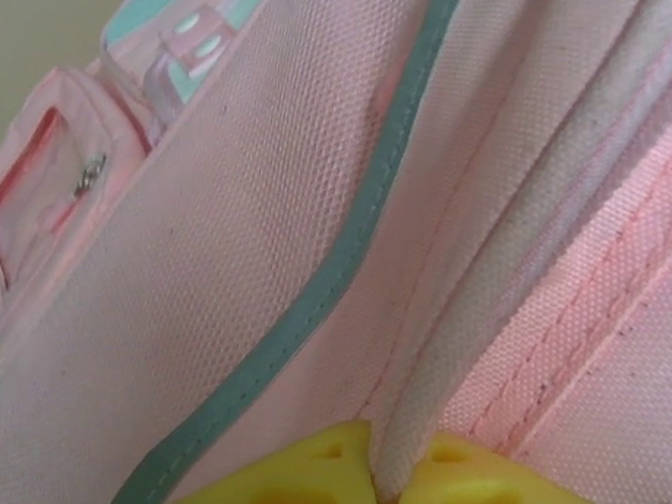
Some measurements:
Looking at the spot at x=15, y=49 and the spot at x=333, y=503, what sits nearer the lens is the spot at x=333, y=503.
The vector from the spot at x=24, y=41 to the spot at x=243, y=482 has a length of 39.3 centimeters.
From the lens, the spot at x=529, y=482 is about 7.1 centimeters away.
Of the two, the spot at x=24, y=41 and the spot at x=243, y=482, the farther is the spot at x=24, y=41.
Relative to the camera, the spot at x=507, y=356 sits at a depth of 8.8 centimeters.
